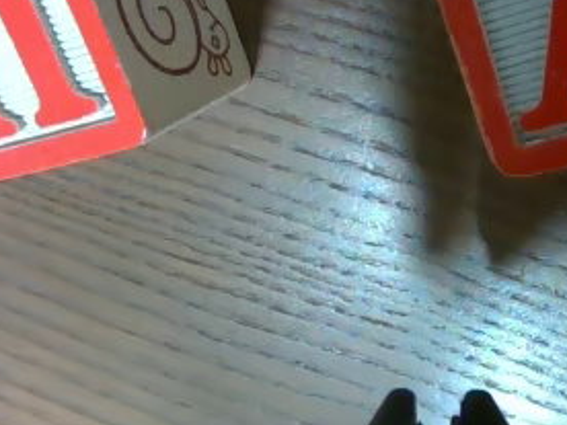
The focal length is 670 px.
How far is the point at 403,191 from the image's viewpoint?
109 mm

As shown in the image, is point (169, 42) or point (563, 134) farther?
point (169, 42)

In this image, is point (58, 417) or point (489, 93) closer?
point (489, 93)

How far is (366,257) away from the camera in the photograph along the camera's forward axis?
0.381 ft

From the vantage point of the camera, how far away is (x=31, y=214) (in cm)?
13.9

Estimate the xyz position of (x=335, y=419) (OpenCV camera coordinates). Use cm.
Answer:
(1.1, 4.1, 13.4)

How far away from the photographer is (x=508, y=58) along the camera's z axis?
6.5 centimetres

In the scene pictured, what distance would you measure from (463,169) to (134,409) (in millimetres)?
91

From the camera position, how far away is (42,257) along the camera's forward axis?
0.143 m

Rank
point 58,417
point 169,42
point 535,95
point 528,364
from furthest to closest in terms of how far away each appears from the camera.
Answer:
point 58,417
point 528,364
point 169,42
point 535,95

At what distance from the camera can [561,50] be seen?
0.062m

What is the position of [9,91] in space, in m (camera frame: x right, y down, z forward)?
(-0.033, -0.015, 0.090)

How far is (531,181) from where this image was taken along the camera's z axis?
99 mm

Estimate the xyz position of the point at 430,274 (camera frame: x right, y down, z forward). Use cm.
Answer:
(2.5, 1.1, 11.3)

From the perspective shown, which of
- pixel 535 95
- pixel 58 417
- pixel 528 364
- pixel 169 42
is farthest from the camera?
pixel 58 417

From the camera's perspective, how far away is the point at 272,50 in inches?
4.21

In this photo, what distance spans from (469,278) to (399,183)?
0.067 ft

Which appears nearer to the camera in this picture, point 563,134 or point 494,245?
point 563,134

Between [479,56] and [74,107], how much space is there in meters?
0.049

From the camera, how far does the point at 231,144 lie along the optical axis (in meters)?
0.117

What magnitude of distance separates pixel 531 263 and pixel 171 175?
0.210 ft
